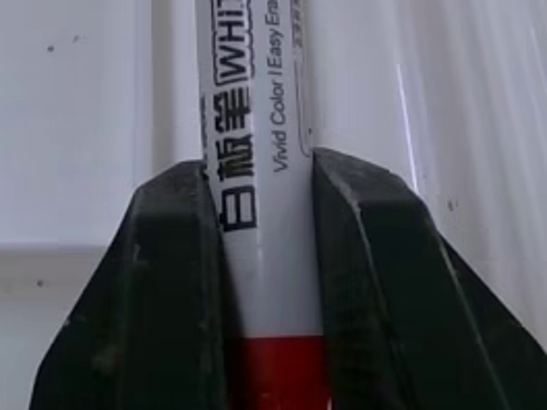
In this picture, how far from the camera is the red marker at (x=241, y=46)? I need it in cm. I'd say 9.4 centimeters.
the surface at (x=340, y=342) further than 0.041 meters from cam Yes
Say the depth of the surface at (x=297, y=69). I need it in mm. The camera is 98 millimeters from the surface at (x=297, y=69).
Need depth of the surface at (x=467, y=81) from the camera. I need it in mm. Close to 146 millimeters.
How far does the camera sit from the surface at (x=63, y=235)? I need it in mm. Around 128 millimeters.
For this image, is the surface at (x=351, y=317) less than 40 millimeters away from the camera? No
